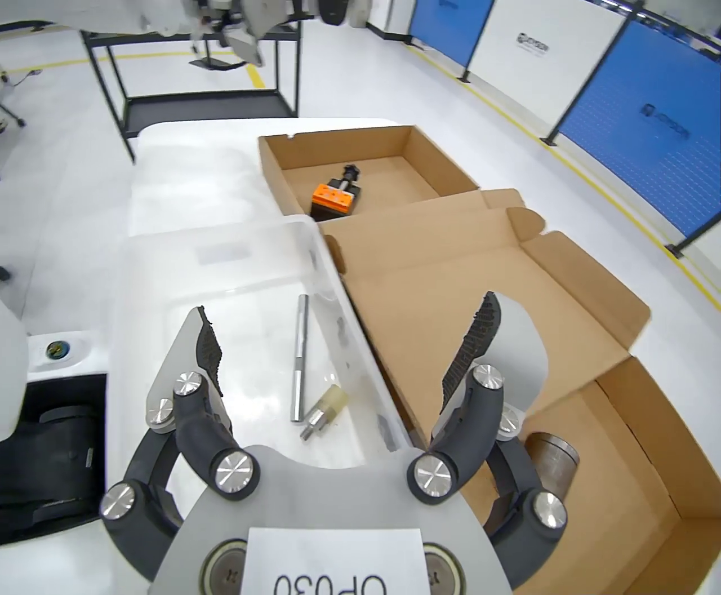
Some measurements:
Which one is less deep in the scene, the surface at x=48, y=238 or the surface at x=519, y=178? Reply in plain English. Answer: The nearer to the camera, of the surface at x=48, y=238 and the surface at x=519, y=178, is the surface at x=48, y=238.
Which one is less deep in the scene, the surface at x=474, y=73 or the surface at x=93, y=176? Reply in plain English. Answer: The nearer to the camera, of the surface at x=474, y=73 and the surface at x=93, y=176, is the surface at x=93, y=176.
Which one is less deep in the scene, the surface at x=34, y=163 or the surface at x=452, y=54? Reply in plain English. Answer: The nearer to the camera, of the surface at x=34, y=163 and the surface at x=452, y=54, is the surface at x=34, y=163.
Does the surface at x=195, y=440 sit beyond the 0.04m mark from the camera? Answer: Yes.
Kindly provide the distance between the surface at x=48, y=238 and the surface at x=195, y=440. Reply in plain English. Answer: A straight line from the surface at x=48, y=238 to the surface at x=195, y=440 would be 1.73m long.
